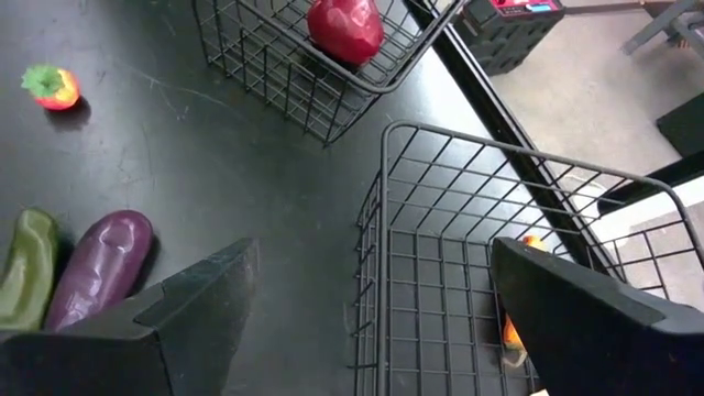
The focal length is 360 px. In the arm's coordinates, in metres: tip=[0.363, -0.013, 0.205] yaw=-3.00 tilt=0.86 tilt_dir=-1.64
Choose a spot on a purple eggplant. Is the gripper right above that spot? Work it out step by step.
Purple eggplant: pixel (108, 256)
Spot straight below the gripper: (300, 334)
Offset right in the image ~ -0.140 m
Offset up in the image ~ 0.040 m
Image right, in the arm's axes = (cos(yaw), sin(yaw)) = (cos(-3.00), sin(-3.00)) = (-0.990, -0.141)
Image up, in the arm's axes = (-sin(yaw), cos(yaw)) = (0.141, -0.990)
Move = offset right * image right + offset up * image up = -0.140 * (-0.990, -0.141) + 0.040 * (0.141, -0.990) = (0.144, -0.020) m
New position = tip + move = (0.363, -0.013) + (0.144, -0.020) = (0.507, -0.033) m
Length of the move = sqrt(0.144**2 + (-0.020)**2) = 0.145 m
Lined up (within 0.02 m)? 0.145 >= 0.02, so no
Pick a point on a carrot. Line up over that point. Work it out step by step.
Carrot: pixel (507, 339)
Spot straight below the gripper: (300, 334)
Offset right in the image ~ 0.185 m
Offset up in the image ~ -0.001 m
Image right, in the arm's axes = (cos(yaw), sin(yaw)) = (cos(-3.00), sin(-3.00)) = (-0.990, -0.141)
Image up, in the arm's axes = (-sin(yaw), cos(yaw)) = (0.141, -0.990)
Move = offset right * image right + offset up * image up = 0.185 * (-0.990, -0.141) + (-0.001) * (0.141, -0.990) = (-0.183, -0.025) m
New position = tip + move = (0.363, -0.013) + (-0.183, -0.025) = (0.180, -0.038) m
Length of the move = sqrt((-0.183)**2 + (-0.025)**2) = 0.185 m
Lined up already (within 0.02 m)? 0.185 >= 0.02, so no
